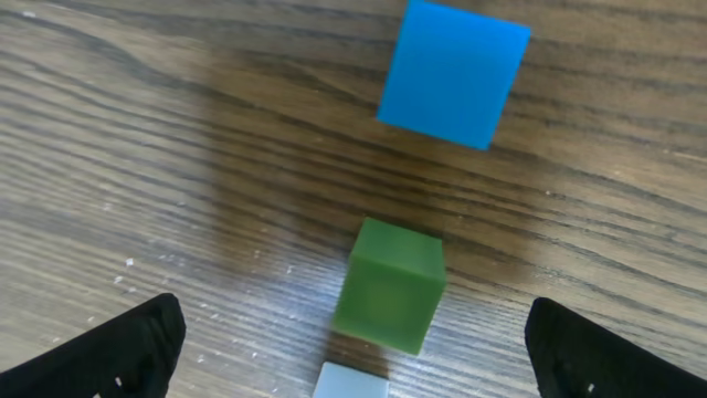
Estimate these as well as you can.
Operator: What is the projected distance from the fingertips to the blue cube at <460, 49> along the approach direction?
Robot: 1 cm
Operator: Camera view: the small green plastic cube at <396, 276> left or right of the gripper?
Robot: Right
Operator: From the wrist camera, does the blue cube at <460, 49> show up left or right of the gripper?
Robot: Right
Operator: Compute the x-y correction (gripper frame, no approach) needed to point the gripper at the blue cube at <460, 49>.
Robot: 2 cm to the right and 7 cm up
